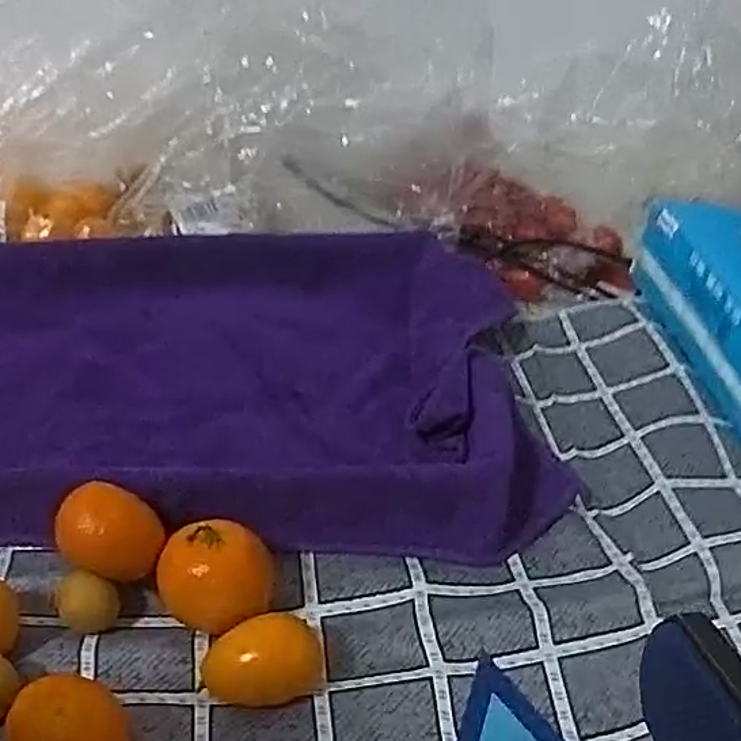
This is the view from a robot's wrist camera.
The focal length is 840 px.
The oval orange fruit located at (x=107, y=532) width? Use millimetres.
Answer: 41 mm
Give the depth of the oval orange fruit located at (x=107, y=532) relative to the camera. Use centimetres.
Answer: 30.1 cm
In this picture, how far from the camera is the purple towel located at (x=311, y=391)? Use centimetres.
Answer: 42.0 cm
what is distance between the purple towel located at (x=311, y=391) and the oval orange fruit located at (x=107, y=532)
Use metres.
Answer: 0.151 m
